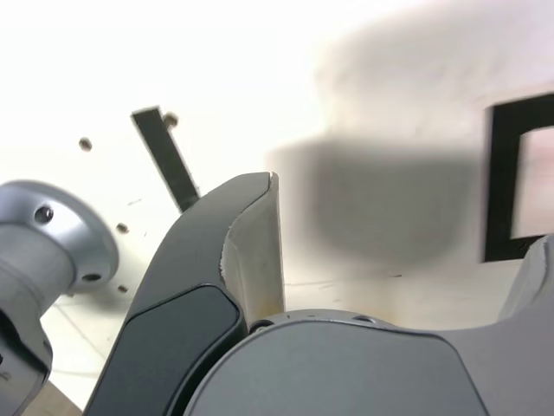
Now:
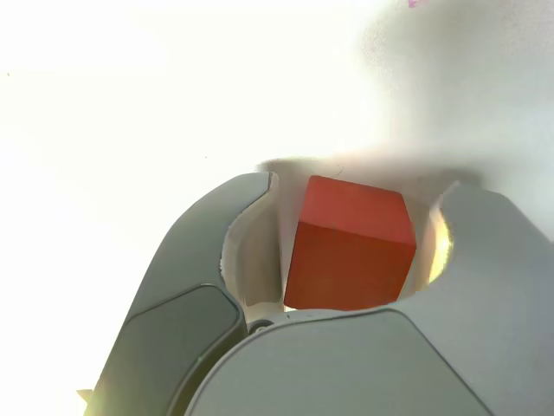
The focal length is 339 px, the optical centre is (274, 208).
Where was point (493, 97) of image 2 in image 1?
out of view
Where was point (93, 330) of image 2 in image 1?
out of view
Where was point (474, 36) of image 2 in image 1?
out of view
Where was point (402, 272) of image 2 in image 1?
out of view
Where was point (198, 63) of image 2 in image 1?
out of view
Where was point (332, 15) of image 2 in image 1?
out of view
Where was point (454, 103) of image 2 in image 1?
out of view
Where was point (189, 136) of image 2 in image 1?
out of view
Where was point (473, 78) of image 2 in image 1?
out of view
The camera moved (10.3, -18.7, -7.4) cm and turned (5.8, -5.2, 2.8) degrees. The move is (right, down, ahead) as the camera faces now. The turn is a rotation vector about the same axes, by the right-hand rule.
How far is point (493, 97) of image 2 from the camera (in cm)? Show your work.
In image 1: out of view, so can't triangulate
Estimated depth ≈ 11.8 cm
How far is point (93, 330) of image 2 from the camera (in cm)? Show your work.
In image 1: out of view, so can't triangulate
Estimated depth ≈ 23.7 cm
